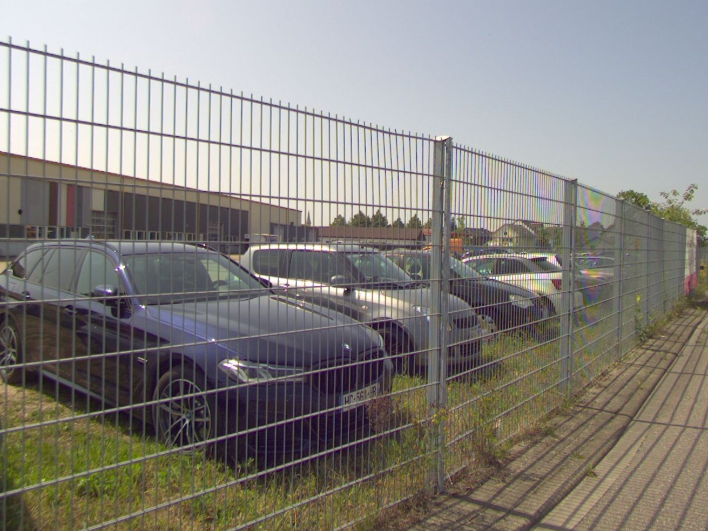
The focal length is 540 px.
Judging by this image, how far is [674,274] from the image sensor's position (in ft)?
40.3

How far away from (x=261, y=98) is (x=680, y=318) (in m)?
11.9

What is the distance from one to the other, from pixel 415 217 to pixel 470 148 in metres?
0.67

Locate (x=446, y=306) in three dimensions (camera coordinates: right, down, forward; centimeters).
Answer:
(105, 45, 627)

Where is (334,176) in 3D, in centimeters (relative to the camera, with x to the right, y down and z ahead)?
(-10, -42, 263)

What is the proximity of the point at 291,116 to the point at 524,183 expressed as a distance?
231 centimetres

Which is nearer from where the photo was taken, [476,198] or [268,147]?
[268,147]

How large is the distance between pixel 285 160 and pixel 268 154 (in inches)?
3.7

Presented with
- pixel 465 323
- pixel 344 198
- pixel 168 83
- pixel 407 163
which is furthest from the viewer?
pixel 465 323

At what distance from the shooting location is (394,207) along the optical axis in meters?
2.84

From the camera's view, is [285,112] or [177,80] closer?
[177,80]

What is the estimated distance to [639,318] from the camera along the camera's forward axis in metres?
8.42

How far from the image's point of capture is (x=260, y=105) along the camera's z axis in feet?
7.48

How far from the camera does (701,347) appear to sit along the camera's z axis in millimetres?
8722

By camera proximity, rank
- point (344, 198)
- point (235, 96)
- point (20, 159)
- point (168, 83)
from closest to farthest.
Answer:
point (168, 83), point (235, 96), point (344, 198), point (20, 159)

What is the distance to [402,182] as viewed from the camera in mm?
2983

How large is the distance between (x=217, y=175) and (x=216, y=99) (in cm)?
36

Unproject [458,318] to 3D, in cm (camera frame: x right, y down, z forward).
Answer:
(121, 60, 641)

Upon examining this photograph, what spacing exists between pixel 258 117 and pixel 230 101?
0.25 m

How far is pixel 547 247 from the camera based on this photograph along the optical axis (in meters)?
4.69

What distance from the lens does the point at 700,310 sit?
13.4m

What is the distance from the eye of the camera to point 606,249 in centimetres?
634

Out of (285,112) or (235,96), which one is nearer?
(235,96)
